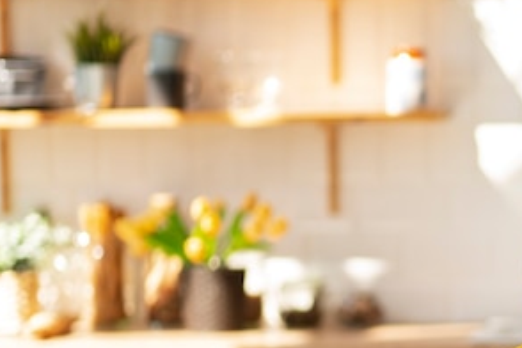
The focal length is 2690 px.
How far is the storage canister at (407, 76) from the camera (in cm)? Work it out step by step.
Opposite edges: (405, 47), (404, 113)
Real size: about 13.7 cm
Size in the image = sqrt((405 - 404)^2 + (113 - 47)^2) = 66 px
Distance = focal length * real size / size in the image = 2690 * 13.7 / 66 = 558.4 cm
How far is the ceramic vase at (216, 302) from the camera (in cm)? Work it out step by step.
Opposite edges: (206, 266), (206, 330)
Real size: about 13.1 cm
Size in the image = 330 - 266 = 64 px
Distance = focal length * real size / size in the image = 2690 * 13.1 / 64 = 550.6 cm
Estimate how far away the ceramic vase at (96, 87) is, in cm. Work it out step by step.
Opposite edges: (94, 62), (94, 110)
Real size: about 10.1 cm
Size in the image = 110 - 62 = 48 px
Distance = focal length * real size / size in the image = 2690 * 10.1 / 48 = 566.0 cm
